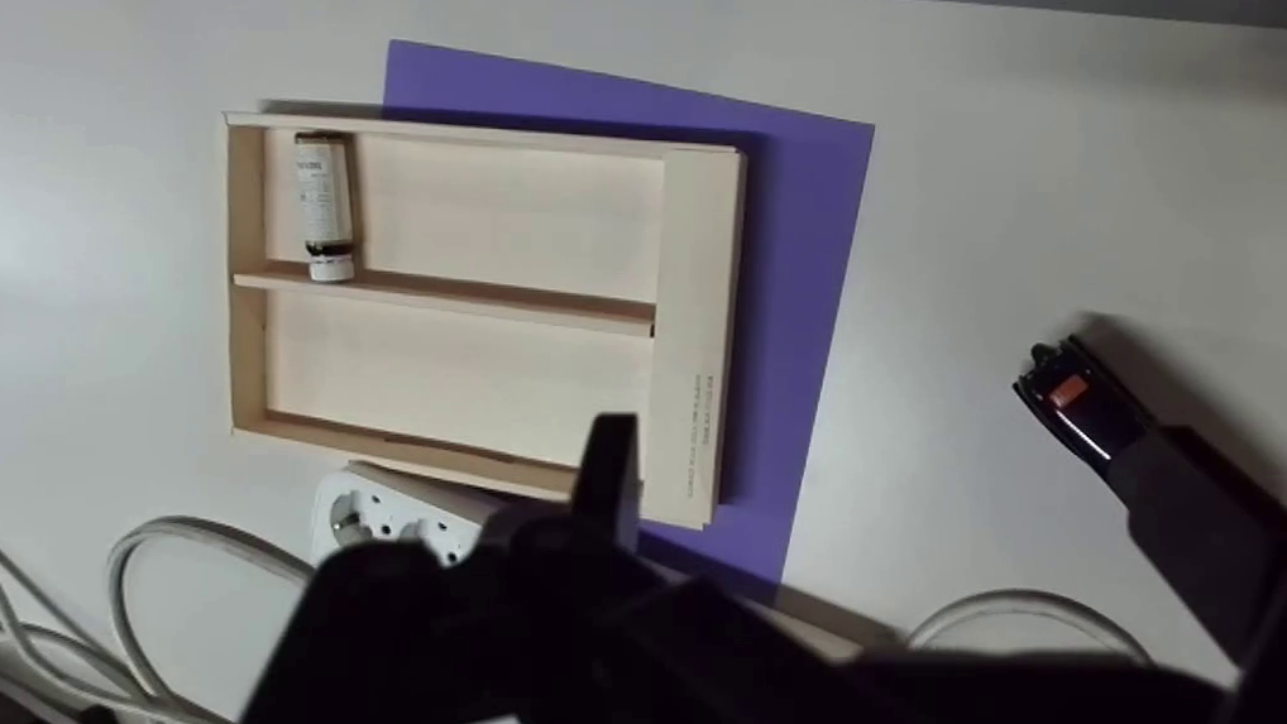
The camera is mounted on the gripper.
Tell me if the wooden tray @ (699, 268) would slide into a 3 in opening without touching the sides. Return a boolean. false
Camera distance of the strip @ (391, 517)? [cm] 51.0 cm
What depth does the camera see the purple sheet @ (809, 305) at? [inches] 17.7 in
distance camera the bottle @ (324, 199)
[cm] 48.5 cm
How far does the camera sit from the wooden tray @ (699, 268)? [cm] 43.5 cm
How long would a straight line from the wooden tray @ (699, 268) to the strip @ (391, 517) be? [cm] 22.7 cm
